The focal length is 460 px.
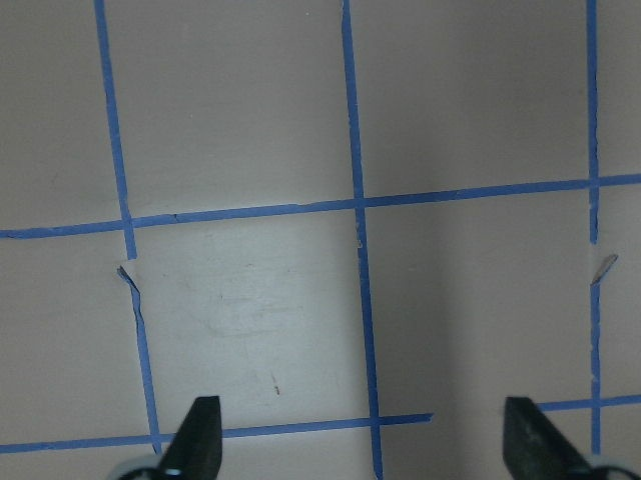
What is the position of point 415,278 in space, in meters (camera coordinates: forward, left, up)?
(0.482, -0.094, -0.041)

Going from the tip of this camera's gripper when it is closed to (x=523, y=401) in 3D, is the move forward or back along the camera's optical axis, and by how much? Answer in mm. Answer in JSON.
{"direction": "back", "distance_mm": 22}

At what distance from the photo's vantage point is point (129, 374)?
0.49m

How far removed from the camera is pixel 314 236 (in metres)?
0.47

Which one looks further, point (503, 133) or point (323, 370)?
point (323, 370)

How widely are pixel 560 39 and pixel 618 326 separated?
0.994 ft

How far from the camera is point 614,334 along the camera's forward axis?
1.616 ft

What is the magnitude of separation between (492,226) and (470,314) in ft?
0.31

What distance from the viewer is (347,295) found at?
0.48 meters

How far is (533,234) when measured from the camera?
0.48 m

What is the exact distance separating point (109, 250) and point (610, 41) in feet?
1.78

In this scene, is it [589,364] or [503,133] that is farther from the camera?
[589,364]

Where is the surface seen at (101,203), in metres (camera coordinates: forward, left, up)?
(0.469, 0.226, 0.036)

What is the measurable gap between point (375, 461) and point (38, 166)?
0.47 meters

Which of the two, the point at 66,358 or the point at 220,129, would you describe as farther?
the point at 66,358

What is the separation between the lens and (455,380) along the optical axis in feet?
1.63

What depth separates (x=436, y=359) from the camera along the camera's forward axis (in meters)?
0.49

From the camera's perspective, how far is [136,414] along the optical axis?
1.638 feet

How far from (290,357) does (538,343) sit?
0.26 metres

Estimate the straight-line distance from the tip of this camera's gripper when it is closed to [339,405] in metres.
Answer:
0.36

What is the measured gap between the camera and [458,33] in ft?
1.48

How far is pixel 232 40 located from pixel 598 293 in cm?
45.3

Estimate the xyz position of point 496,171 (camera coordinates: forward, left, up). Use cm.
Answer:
(46.8, -17.3, 6.8)

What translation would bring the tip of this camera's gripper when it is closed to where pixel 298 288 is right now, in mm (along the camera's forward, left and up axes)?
(322, 39, 7)

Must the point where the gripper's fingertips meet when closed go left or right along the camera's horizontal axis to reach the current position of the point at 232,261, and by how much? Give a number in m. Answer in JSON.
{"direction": "left", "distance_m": 0.107}
